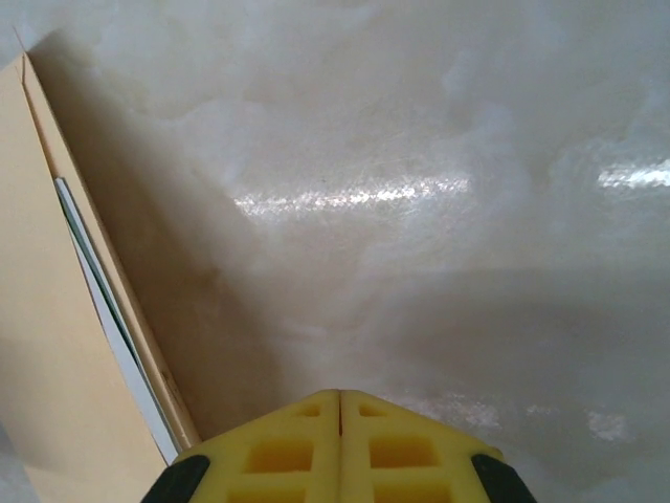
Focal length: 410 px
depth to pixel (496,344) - 9.6cm.
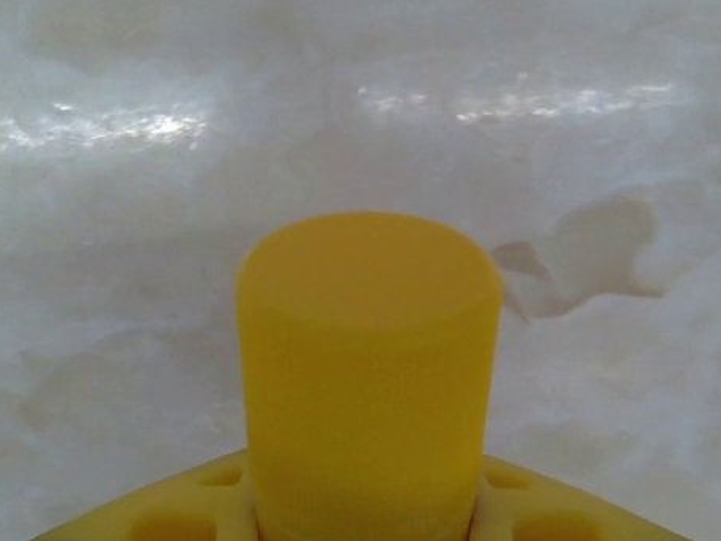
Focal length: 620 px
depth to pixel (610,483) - 16.6cm.
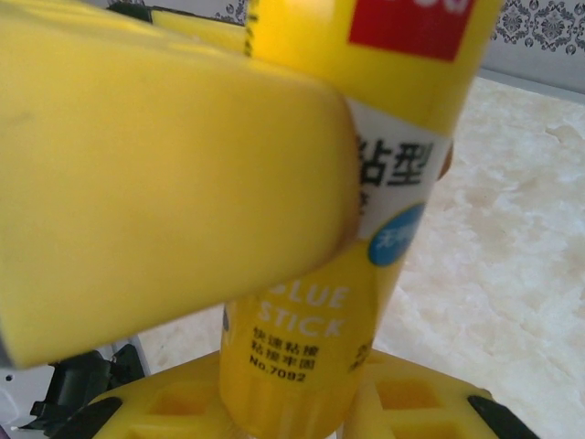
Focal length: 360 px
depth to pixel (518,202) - 44.7cm.
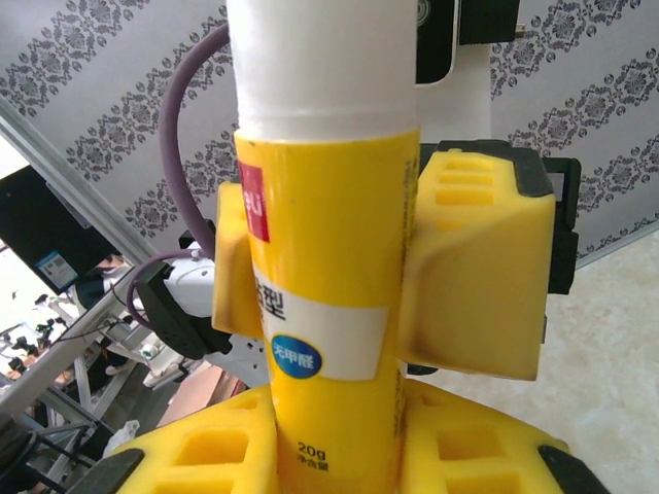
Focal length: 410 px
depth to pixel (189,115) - 65.4cm.
